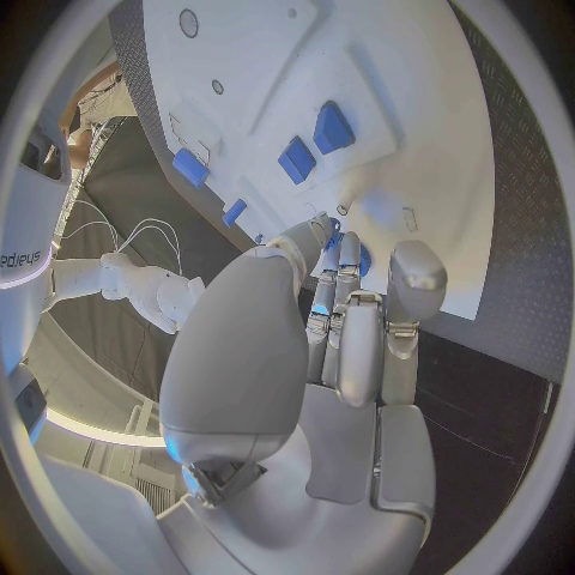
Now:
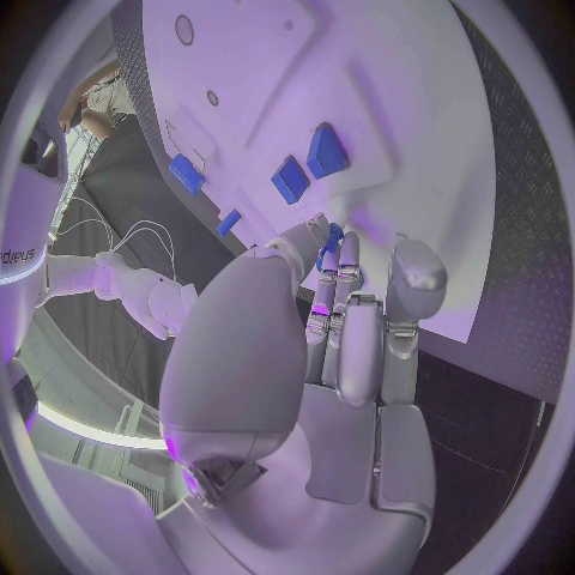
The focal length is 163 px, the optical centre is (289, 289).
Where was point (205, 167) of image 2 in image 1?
[210, 158]
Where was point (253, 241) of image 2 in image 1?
[258, 231]
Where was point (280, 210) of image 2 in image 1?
[287, 193]
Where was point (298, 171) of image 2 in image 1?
[305, 151]
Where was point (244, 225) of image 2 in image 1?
[250, 215]
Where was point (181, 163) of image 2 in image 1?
[185, 157]
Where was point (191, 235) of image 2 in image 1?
[195, 232]
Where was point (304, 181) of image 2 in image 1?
[311, 160]
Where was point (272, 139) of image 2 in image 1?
[277, 122]
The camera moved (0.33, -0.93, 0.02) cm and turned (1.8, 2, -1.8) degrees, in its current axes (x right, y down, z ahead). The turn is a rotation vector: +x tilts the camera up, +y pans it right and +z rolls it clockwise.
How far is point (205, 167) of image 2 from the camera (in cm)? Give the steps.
In image 1: (210, 158)
Lens distortion: too large to triangulate
Depth by eye ≈ 16.6 cm
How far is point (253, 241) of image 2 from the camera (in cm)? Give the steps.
In image 1: (258, 231)
Lens distortion: too large to triangulate
Depth by eye ≈ 31.0 cm
